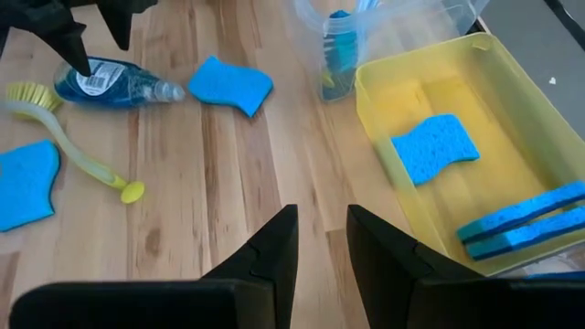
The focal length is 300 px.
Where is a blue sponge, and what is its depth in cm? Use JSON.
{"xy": [224, 83], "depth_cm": 41.3}
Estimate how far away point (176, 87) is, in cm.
40.5
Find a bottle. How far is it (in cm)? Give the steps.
Location: (121, 86)
Edge pixels: (55, 74), (184, 95)
Apparent size = sqrt((184 - 55)**2 + (95 - 74)**2) = 131 px
Physical size ~ 17.2 cm
Distance from the camera = focal length * physical size / apparent size = 300 * 17.2 / 131 = 39.4 cm
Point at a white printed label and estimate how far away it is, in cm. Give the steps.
Location: (106, 69)
Edge pixels: (84, 91), (109, 62)
Apparent size = sqrt((109 - 84)**2 + (91 - 62)**2) = 38 px
Physical size ~ 5.2 cm
Distance from the camera = focal length * physical size / apparent size = 300 * 5.2 / 38 = 41.1 cm
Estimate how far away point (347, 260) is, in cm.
32.4
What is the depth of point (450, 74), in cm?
41.6
